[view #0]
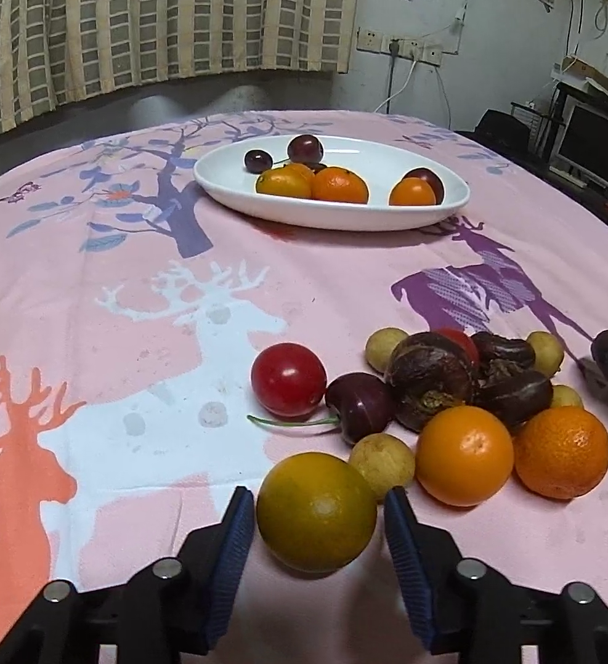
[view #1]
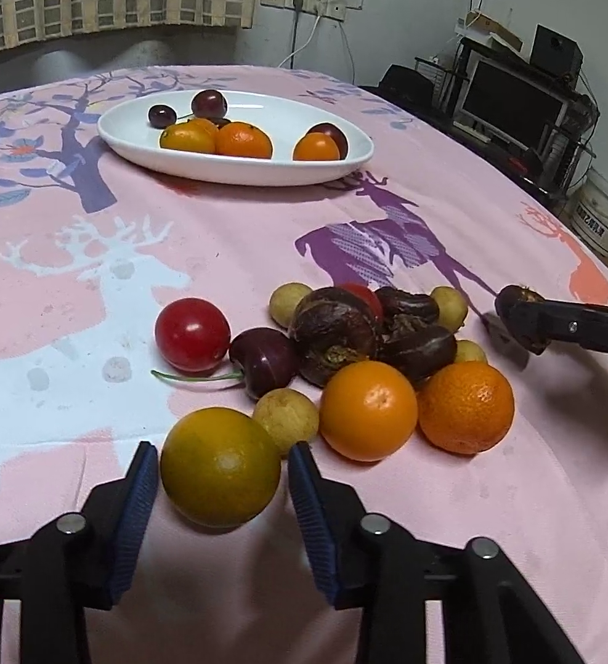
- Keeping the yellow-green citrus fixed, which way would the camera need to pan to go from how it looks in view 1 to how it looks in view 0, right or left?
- Left
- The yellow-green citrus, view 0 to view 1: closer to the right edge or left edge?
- Left edge
